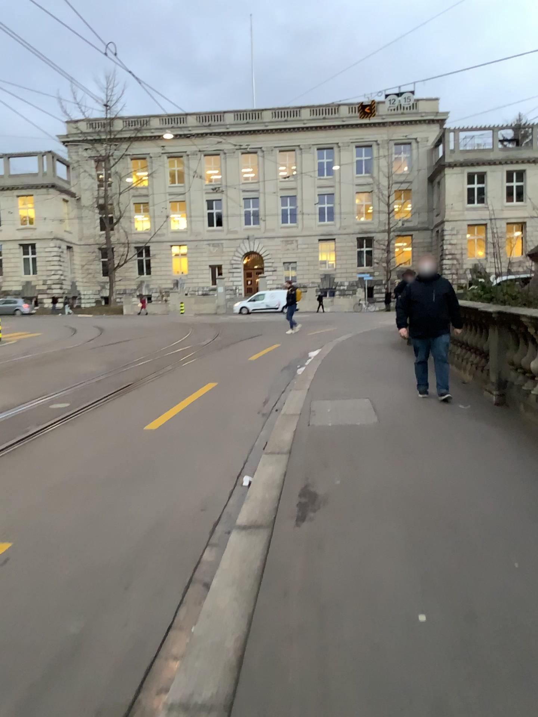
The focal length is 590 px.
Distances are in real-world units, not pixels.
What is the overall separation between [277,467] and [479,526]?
5.90ft

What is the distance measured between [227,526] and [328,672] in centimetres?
179

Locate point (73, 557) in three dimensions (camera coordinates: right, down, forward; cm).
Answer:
(-115, 122, 351)

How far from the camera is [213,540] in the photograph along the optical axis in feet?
12.3

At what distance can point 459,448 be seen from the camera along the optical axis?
4.99 meters

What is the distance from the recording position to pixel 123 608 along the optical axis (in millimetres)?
2945

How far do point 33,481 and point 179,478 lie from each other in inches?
45.9

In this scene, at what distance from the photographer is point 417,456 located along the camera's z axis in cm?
480

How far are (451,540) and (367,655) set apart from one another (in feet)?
3.78

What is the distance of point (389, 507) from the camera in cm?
379

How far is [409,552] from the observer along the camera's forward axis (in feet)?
10.4

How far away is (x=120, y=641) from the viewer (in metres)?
2.66

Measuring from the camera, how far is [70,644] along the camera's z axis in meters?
2.64

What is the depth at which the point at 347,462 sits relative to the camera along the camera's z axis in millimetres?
4754

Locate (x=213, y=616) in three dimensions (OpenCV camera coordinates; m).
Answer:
(-0.25, 1.23, 2.74)

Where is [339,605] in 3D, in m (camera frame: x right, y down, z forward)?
(0.32, 1.15, 2.69)
